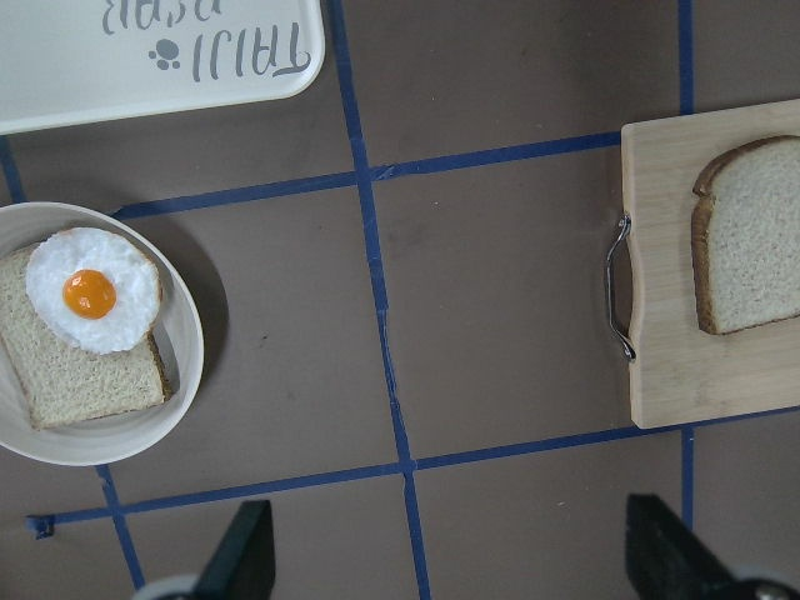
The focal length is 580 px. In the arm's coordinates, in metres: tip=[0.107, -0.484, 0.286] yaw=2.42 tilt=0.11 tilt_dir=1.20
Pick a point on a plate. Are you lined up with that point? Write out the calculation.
Plate: at (104, 440)
Where the gripper would land: (404, 296)
Error right in the image ≈ -0.235 m
Error up in the image ≈ -0.104 m
Image right, in the arm's axes = (cos(yaw), sin(yaw)) = (cos(2.42), sin(2.42)) = (-0.751, 0.661)
Image up, in the arm's axes = (-sin(yaw), cos(yaw)) = (-0.661, -0.751)
Move = error right × image right + error up × image up = -0.235 × (-0.751, 0.661) + (-0.104) × (-0.661, -0.751) = (0.245, -0.077) m
Target = tip + move = (0.107, -0.484) + (0.245, -0.077) = (0.352, -0.561) m
Distance to move = √(0.245² + (-0.077)²) = 0.257 m
Lined up (within 0.02 m)? 0.257 ≥ 0.02, so no
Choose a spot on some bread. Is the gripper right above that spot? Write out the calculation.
Bread: at (745, 218)
Where the gripper would land: (404, 296)
Error right in the image ≈ 0.244 m
Error up in the image ≈ 0.054 m
Image right, in the arm's axes = (cos(yaw), sin(yaw)) = (cos(2.42), sin(2.42)) = (-0.751, 0.661)
Image up, in the arm's axes = (-sin(yaw), cos(yaw)) = (-0.661, -0.751)
Move = error right × image right + error up × image up = 0.244 × (-0.751, 0.661) + 0.054 × (-0.661, -0.751) = (-0.219, 0.121) m
Target = tip + move = (0.107, -0.484) + (-0.219, 0.121) = (-0.112, -0.363) m
Distance to move = √((-0.219)² + 0.121²) = 0.250 m
Lined up (within 0.02 m)? 0.250 ≥ 0.02, so no
